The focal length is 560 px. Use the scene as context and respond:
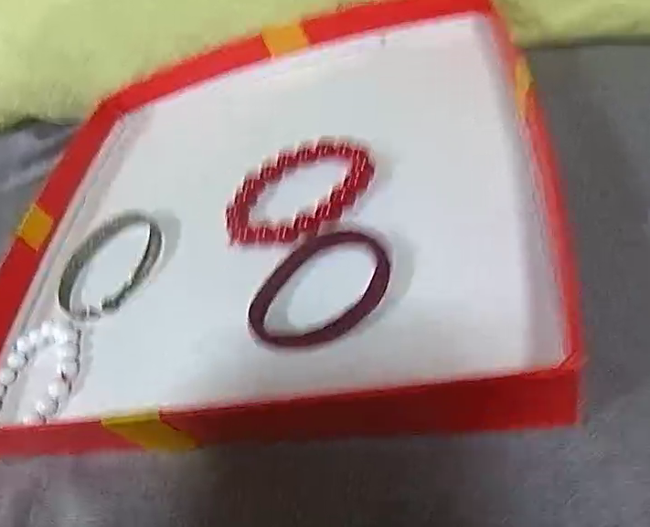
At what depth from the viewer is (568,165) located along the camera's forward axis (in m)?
0.217

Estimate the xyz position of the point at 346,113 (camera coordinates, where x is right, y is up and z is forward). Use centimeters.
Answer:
(1.1, 7.7, 28.0)

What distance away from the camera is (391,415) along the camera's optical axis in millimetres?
144

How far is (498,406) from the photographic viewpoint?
0.444 ft

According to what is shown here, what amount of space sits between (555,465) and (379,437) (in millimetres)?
51

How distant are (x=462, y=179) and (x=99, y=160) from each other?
0.254 meters

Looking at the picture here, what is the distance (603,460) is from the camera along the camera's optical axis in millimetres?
130

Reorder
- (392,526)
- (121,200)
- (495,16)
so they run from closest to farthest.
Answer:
1. (392,526)
2. (495,16)
3. (121,200)

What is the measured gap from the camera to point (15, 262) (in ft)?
0.932

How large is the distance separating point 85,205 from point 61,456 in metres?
0.182

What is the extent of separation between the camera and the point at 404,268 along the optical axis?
19.3cm

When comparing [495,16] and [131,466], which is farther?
[495,16]

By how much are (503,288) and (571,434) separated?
53mm

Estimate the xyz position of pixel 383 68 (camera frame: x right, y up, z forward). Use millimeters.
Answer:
(33, 112, 304)

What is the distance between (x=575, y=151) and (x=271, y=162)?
133 millimetres

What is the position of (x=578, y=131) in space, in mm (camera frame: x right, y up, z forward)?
(111, 66, 232)

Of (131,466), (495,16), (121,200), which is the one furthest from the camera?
(121,200)

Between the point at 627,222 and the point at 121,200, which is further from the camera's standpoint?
the point at 121,200

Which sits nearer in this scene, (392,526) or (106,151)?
(392,526)

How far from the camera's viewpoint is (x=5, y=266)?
27.7 centimetres

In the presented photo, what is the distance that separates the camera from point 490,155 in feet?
0.726

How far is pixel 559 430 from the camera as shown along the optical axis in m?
0.140

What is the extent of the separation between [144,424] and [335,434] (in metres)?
0.060
